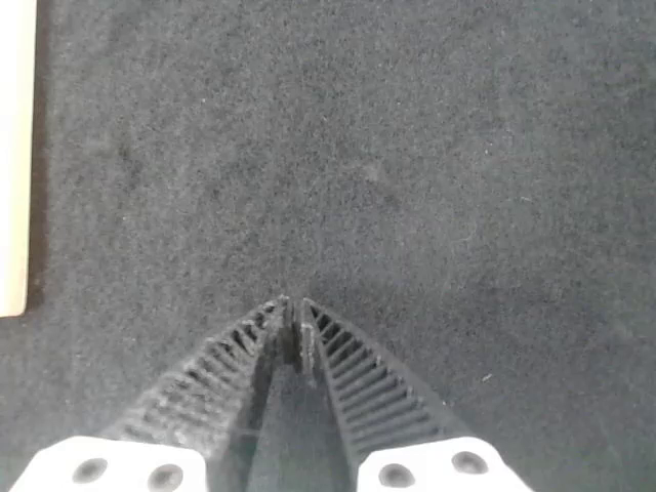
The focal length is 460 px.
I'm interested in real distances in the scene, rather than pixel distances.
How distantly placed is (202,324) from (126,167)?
0.189ft

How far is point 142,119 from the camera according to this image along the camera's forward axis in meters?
0.15

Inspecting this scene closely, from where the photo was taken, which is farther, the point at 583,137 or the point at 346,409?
the point at 583,137

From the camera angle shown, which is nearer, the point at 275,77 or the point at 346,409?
the point at 346,409

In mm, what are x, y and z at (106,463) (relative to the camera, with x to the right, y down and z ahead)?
(-35, 36, 75)

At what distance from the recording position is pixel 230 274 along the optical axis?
151 mm

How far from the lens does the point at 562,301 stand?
0.15 m

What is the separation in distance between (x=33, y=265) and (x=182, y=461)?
108 mm

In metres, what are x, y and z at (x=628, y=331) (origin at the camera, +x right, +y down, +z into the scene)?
(0.097, 0.029, 0.148)

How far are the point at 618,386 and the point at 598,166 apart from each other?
0.07 m

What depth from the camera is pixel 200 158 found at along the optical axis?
0.15 meters

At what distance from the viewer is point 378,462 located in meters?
0.08

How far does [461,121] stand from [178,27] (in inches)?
3.83

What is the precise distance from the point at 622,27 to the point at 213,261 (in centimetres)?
15.2

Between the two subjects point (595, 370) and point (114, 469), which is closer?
point (114, 469)

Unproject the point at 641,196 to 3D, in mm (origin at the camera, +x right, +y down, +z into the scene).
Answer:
(101, -14, 148)

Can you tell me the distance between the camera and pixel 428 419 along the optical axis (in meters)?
0.09

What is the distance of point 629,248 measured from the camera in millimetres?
149

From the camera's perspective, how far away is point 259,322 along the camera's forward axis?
122 millimetres

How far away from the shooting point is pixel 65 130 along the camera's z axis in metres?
0.15

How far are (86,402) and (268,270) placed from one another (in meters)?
0.07
